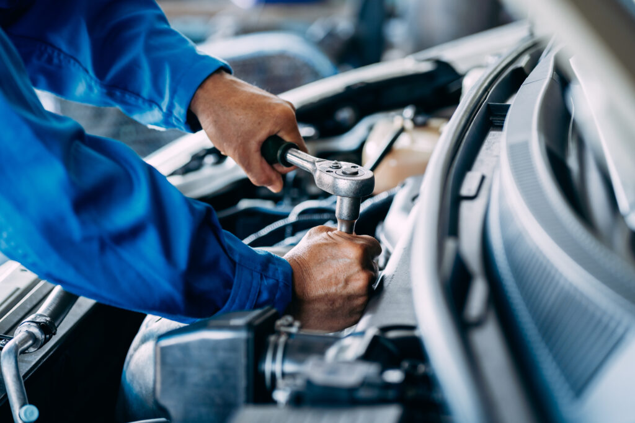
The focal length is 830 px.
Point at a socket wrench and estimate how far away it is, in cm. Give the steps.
Pixel: (326, 178)
Endpoints: (266, 139), (361, 201)
Span in pixels = sqrt((361 - 266)**2 + (201 - 139)**2) = 113 px
True span ~ 13.0 cm
Distance = focal length * true span / span in pixels = 830 * 13.0 / 113 = 95.5 cm
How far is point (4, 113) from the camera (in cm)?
81.4
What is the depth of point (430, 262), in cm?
73.8
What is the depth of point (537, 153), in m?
0.808
